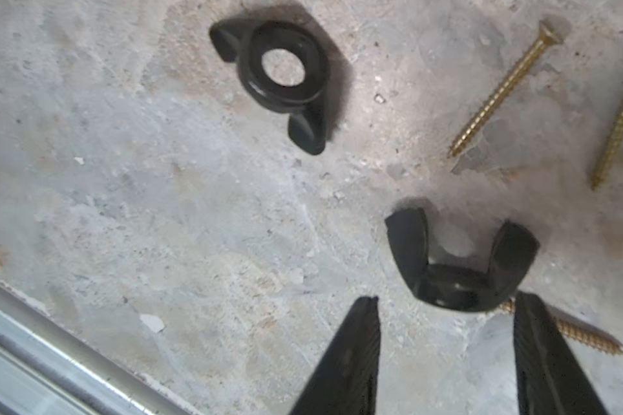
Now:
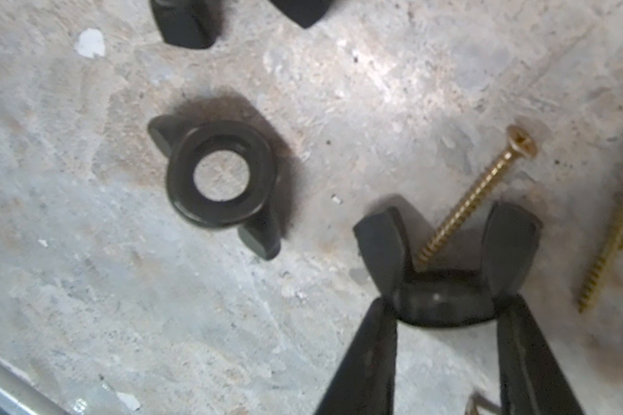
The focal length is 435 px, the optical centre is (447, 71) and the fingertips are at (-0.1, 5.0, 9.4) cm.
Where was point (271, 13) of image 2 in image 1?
out of view
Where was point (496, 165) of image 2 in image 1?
[529, 53]
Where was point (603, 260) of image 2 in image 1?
[613, 142]
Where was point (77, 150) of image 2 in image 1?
[128, 63]
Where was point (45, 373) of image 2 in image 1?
[64, 301]
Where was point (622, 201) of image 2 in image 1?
out of view
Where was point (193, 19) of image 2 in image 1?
out of view
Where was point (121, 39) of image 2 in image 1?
out of view
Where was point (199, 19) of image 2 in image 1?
out of view
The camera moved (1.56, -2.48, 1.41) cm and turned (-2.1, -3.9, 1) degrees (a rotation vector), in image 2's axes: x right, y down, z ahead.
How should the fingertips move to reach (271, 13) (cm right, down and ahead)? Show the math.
Match in image 1: out of view, so can't triangulate
Estimated depth ≈ 9.1 cm
Right of the camera = (x - centre x) × depth / focal length = (271 - 447) × 9.1 / 435 = -3.7 cm
Down from the camera = (y - centre y) × depth / focal length = (13 - 71) × 9.1 / 435 = -1.2 cm
Offset = (right, down, depth) - fingertips = (-3.7, -1.2, 9.1) - (-0.1, 5.0, 9.4) = (-3.6, -6.2, -0.3) cm
Between the fingers? no
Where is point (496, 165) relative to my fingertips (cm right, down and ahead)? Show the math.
Match in image 1: (529, 53)
Lens distortion: small
With the camera's turn undone = (529, 53) rotated by (2.1, 3.9, -1) degrees = (560, 35)
Parallax in y = 35 - 165 = -130 px
Pixels from centre = 35 - 71 = -36 px
Depth = (focal length × move down - pixels from centre × move ahead) / parallax = (435 × (-2.48) - (-36) × 1.41) / (-130) = (-1078.8 - (-50.76)) / (-130) = -1028.04 / (-130) = 7.9 cm
Right of the camera = (x - centre x) × depth / focal length = (496 - 447) × 7.9 / 435 = 0.9 cm
Down from the camera = (y - centre y) × depth / focal length = (165 - 71) × 7.9 / 435 = 1.7 cm
Offset = (right, down, depth) - fingertips = (0.9, 1.7, 7.9) - (-0.1, 5.0, 9.4) = (1.0, -3.3, -1.5) cm
Between the fingers? no
